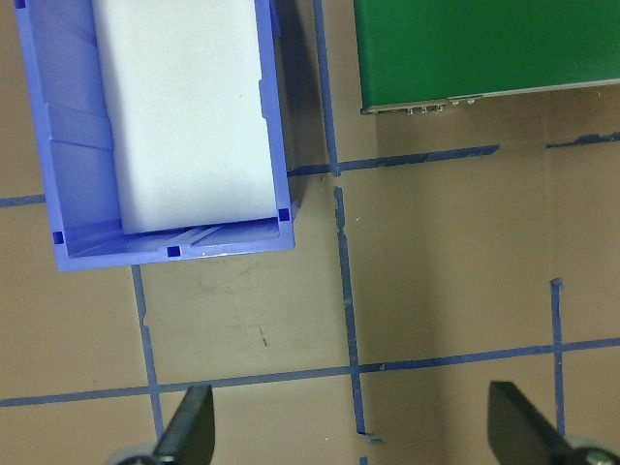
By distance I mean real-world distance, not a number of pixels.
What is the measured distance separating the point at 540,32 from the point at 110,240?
458 millimetres

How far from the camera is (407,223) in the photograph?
1.672 feet

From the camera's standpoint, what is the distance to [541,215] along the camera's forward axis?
1.660 ft

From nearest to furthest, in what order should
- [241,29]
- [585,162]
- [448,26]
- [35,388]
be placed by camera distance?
[448,26] < [241,29] < [585,162] < [35,388]

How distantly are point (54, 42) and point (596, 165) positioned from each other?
559 mm

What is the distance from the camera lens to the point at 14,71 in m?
0.496

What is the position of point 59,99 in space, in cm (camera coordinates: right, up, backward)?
(-22.2, 11.7, -39.1)

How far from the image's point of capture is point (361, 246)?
514 mm

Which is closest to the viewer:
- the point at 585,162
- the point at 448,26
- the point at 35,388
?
the point at 448,26

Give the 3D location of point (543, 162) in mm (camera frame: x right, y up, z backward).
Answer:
(256, 79, -498)

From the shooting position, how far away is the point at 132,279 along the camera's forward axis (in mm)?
523

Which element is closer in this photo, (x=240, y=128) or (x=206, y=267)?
(x=240, y=128)

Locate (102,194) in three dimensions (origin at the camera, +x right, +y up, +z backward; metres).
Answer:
(-0.210, 0.038, -0.444)

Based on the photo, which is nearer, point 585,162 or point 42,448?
point 585,162

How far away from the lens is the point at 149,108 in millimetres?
468

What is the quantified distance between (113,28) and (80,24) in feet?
0.111

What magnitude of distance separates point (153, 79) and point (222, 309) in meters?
0.263

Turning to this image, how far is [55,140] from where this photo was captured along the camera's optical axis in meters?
0.378

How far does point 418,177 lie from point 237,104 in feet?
0.695

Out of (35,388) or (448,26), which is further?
(35,388)

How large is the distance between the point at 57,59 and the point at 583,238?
567mm

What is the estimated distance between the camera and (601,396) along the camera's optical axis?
53.2cm

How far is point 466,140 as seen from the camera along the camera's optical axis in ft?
1.631
